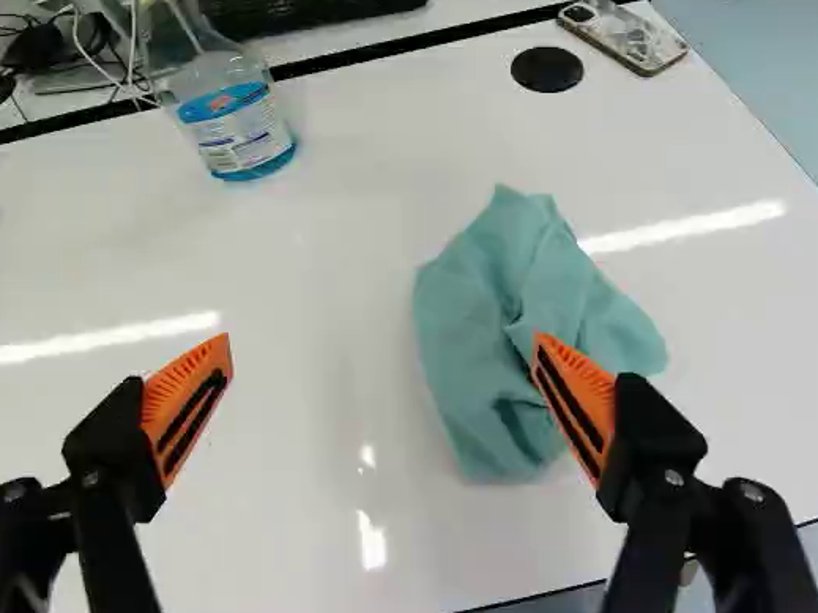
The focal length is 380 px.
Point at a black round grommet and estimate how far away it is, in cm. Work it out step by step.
Pixel: (542, 70)
Opposite edges: (511, 70), (583, 70)
Span in pixels = 583 − 511 = 72 px
True span ≈ 9.0 cm
Distance = focal length × true span ÷ span in pixels = 380 × 9.0 ÷ 72 = 47.5 cm
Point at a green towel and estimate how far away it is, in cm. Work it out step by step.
Pixel: (514, 276)
Opposite edges: (436, 396), (595, 264)
Span in pixels = √((595 − 436)² + (396 − 264)²) = 207 px
True span ≈ 17.9 cm
Distance = focal length × true span ÷ span in pixels = 380 × 17.9 ÷ 207 = 32.9 cm
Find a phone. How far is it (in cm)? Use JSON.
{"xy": [643, 46], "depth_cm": 47.7}
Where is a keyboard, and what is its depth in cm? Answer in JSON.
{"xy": [279, 7], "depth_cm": 56.1}
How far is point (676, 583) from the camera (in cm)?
7.9
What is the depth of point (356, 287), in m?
0.366
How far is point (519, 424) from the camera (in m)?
0.278
